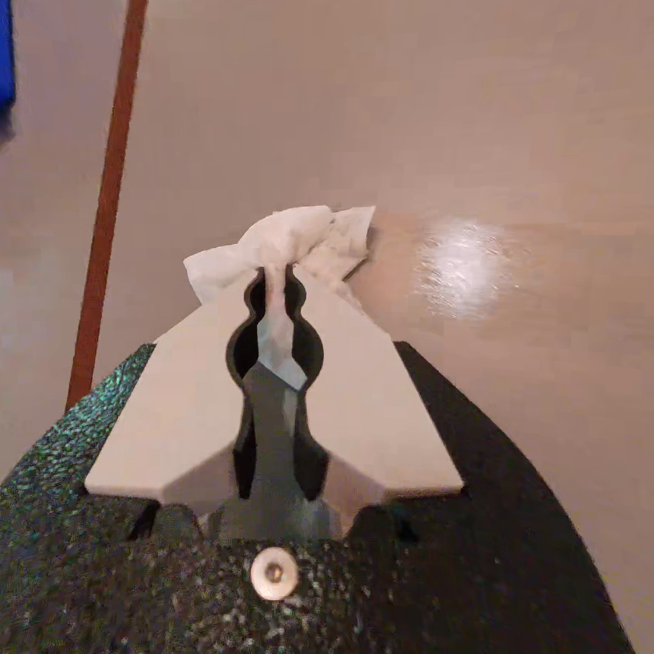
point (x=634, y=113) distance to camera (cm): 13.7
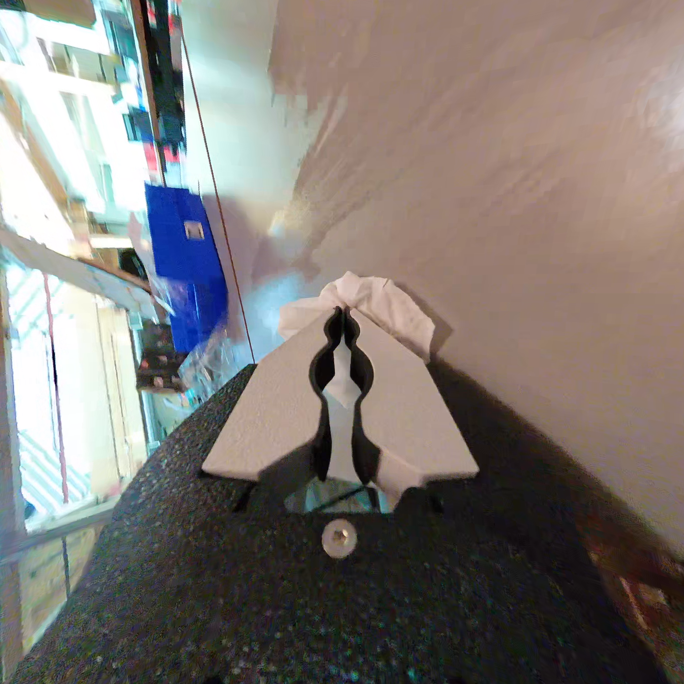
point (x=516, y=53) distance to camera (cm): 7.1
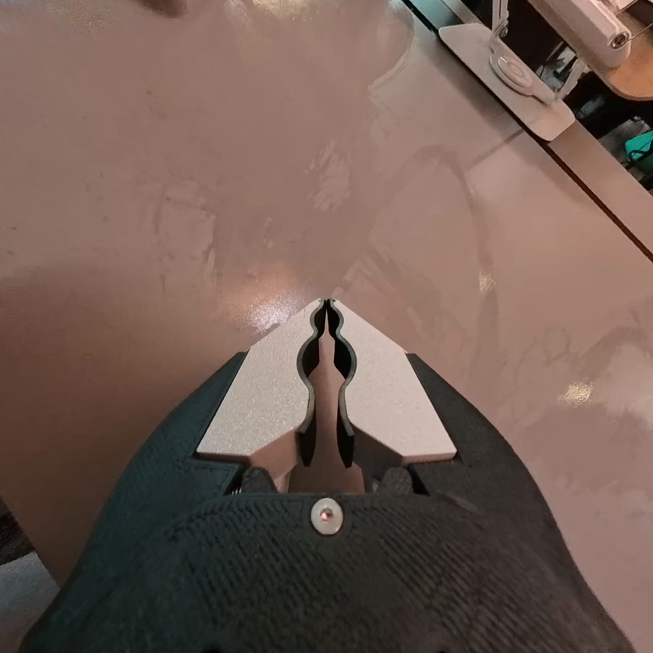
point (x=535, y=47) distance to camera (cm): 62.9
